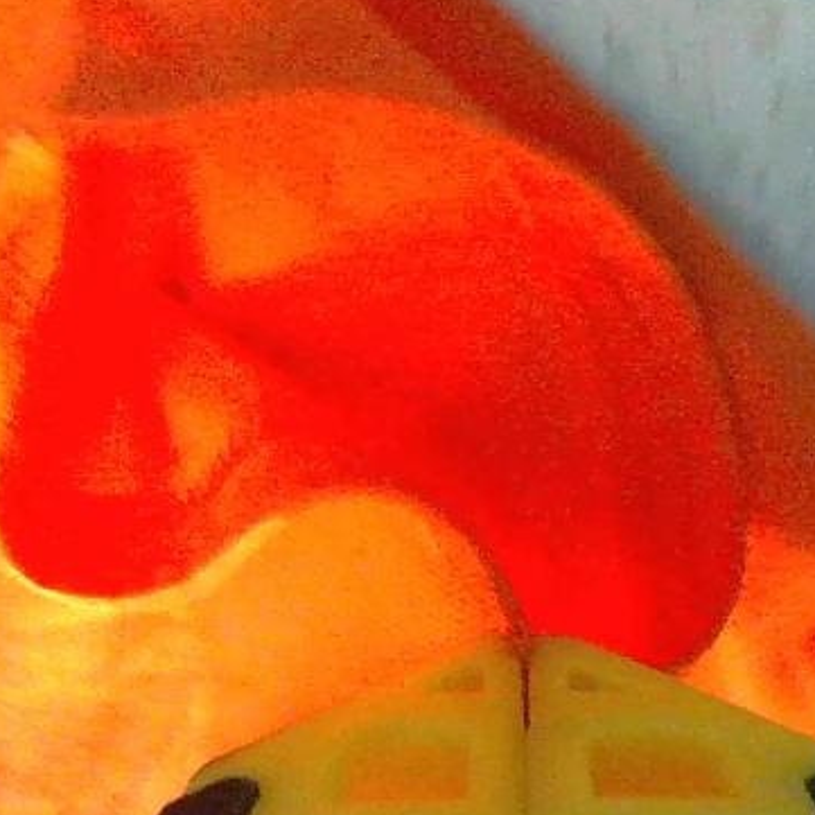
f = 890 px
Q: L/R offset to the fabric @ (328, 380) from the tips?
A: left: 30 mm
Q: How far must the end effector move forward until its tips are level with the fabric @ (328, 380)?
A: 51 mm
